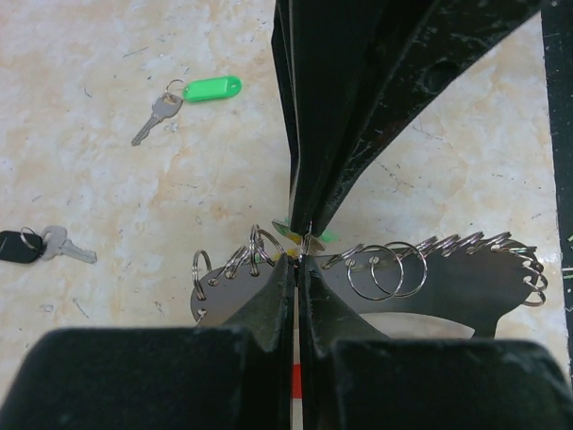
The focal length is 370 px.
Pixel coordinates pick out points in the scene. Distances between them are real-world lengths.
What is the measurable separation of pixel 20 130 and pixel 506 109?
1.270 ft

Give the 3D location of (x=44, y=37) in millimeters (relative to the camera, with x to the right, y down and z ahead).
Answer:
(-240, -177, 371)

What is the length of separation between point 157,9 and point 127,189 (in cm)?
19.5

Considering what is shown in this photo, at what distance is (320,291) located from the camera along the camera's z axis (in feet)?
0.341

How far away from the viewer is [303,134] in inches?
4.15

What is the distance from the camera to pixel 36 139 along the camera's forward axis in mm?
315

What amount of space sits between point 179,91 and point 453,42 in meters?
0.268

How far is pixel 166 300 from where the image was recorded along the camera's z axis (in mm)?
234

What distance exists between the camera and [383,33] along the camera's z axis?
7.9cm

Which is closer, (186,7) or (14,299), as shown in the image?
(14,299)

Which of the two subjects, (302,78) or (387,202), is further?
(387,202)

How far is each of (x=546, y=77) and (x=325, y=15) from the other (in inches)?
9.65

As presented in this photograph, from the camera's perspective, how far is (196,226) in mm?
252

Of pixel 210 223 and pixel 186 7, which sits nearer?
pixel 210 223

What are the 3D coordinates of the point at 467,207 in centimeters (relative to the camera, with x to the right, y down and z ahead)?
(11.0, -0.5, 22.1)

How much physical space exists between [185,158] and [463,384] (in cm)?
26.8

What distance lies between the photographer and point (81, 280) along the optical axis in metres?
0.252

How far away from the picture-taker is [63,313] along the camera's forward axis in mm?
245

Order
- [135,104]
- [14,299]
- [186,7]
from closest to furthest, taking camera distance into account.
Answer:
[14,299], [135,104], [186,7]

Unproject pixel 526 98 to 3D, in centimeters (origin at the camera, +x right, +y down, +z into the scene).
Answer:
(16.2, -7.8, 24.2)

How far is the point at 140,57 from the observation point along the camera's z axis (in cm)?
33.2

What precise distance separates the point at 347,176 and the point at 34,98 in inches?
13.56

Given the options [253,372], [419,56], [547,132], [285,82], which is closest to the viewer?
[253,372]
